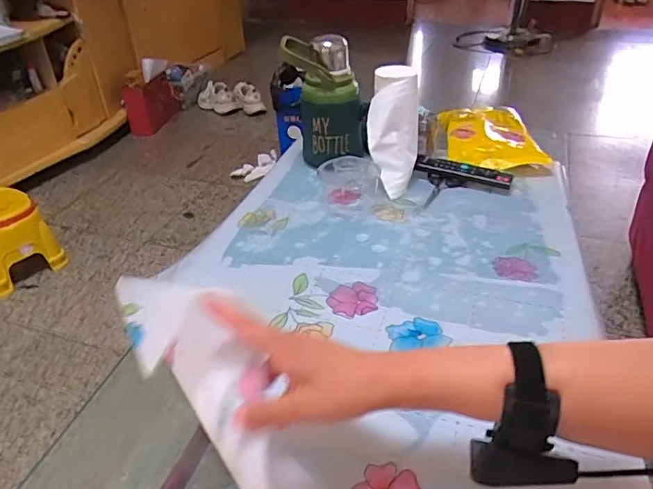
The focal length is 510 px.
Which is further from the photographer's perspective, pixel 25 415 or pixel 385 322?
pixel 25 415

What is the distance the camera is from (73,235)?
5.107 ft

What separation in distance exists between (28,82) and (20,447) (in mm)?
1297

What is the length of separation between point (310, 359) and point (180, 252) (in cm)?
120.5

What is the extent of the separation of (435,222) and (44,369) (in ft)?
3.017

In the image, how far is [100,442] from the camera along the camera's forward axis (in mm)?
965

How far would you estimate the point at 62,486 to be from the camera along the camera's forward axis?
90.5 centimetres

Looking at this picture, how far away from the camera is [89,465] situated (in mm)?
938

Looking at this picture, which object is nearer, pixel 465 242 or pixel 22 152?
pixel 465 242

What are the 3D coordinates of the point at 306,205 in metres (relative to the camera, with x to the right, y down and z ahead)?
(-0.032, -0.063, 0.815)

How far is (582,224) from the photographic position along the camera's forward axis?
1.511 m

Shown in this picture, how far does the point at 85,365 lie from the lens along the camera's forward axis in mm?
1126

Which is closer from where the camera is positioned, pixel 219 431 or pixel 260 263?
pixel 219 431

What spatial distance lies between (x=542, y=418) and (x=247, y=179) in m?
1.554

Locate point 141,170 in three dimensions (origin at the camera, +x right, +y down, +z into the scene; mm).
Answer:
(-682, -273, 1879)

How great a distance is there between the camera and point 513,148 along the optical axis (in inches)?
34.58

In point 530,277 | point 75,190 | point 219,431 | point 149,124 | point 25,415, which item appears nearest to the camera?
point 219,431

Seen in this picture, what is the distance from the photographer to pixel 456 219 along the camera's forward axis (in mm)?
761

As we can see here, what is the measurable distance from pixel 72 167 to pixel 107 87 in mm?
335

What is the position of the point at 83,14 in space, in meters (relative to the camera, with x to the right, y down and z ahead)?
(-0.865, -0.818, 1.816)

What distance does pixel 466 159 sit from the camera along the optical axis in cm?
88.9

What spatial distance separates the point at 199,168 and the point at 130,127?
448 millimetres

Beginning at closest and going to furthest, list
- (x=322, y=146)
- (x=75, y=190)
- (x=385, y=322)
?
(x=385, y=322) < (x=322, y=146) < (x=75, y=190)
